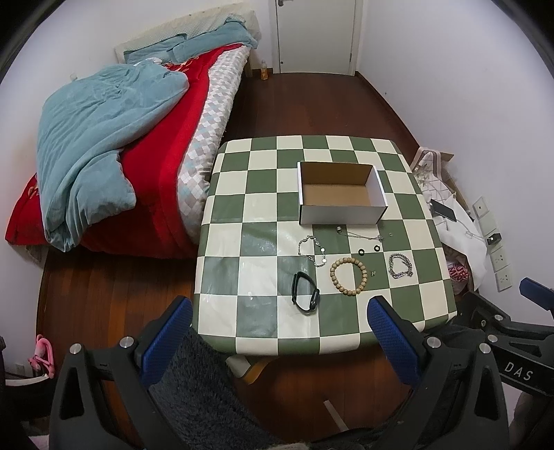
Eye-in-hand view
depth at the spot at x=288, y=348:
0.344 meters
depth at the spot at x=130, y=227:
0.573 meters
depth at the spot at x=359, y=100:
1.568 meters
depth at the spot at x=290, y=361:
0.701 meters
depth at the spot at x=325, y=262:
0.417 meters
